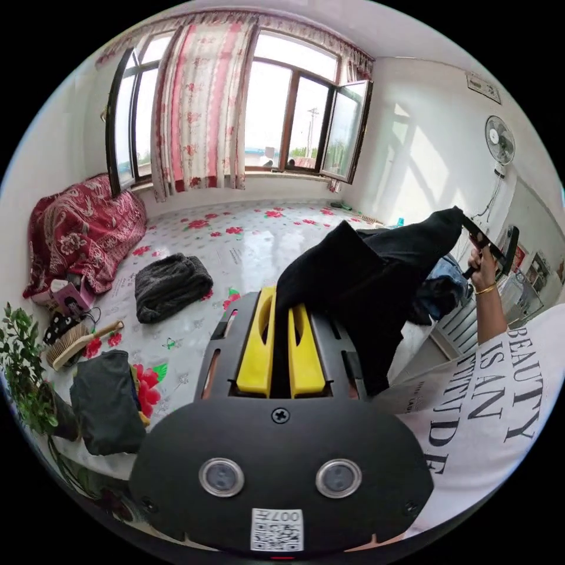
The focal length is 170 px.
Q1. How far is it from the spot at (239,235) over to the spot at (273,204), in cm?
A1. About 144.6 cm.

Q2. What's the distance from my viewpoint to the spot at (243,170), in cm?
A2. It's roughly 226.3 cm from the lens.

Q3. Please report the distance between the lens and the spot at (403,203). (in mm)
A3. The camera is 2354 mm from the spot at (403,203).

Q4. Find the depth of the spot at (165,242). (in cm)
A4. About 165.4 cm.

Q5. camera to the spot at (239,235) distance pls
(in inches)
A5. Approximately 73.9 in.

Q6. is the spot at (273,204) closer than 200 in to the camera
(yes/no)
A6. Yes

